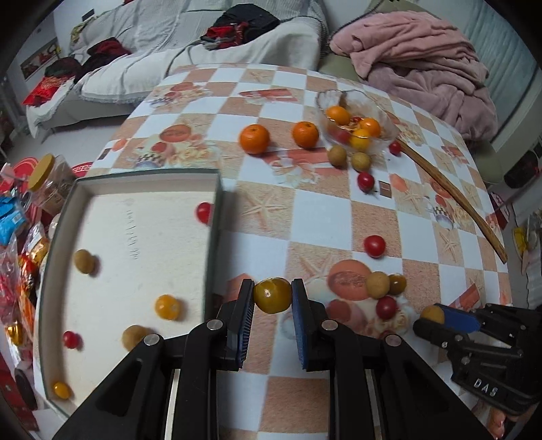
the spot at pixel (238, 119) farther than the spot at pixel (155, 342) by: 0.220 metres
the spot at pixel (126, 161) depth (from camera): 0.233 metres
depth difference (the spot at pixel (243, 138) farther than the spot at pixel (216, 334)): 0.159 metres
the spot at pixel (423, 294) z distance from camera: 0.186 metres
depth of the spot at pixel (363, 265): 0.197 metres
